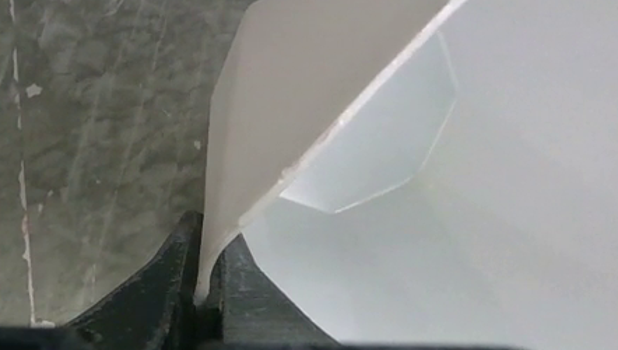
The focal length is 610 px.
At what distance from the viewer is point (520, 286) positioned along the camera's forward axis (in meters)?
0.239

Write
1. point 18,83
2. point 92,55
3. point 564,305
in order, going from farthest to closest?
point 92,55 > point 18,83 > point 564,305

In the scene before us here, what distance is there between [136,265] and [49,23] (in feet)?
0.471

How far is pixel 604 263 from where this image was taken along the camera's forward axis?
0.724 ft

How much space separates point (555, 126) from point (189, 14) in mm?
245

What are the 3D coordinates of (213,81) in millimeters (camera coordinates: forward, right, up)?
(394, -64, 62)

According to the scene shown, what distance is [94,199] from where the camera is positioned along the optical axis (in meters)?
0.323

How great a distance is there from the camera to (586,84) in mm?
195

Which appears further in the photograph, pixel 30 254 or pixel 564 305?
pixel 30 254

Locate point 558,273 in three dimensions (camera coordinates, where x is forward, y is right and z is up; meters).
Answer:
(0.231, 0.089, -0.035)

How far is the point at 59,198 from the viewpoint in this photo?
0.307m

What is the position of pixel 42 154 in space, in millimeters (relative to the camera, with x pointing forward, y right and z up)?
(300, -139, 11)

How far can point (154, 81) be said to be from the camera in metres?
0.357

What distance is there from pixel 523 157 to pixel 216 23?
23.7 centimetres

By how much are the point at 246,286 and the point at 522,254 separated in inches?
6.81

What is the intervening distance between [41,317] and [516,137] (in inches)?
9.38

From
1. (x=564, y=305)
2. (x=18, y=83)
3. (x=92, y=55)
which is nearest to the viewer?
(x=564, y=305)

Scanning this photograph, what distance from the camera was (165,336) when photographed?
7.3 centimetres

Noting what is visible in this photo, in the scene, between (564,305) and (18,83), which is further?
(18,83)

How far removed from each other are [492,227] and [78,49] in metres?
0.229

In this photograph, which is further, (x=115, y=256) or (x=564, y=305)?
(x=115, y=256)

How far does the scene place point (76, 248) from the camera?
1.029ft

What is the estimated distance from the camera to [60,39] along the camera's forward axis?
31.0cm
